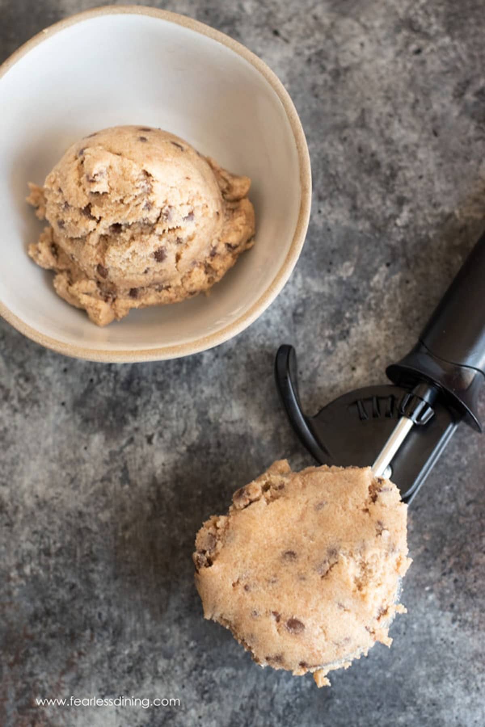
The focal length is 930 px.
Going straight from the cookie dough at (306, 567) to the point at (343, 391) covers 6.7 centimetres.
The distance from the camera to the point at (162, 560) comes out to 30.2 centimetres.
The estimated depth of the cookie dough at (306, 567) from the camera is 26.3 centimetres.
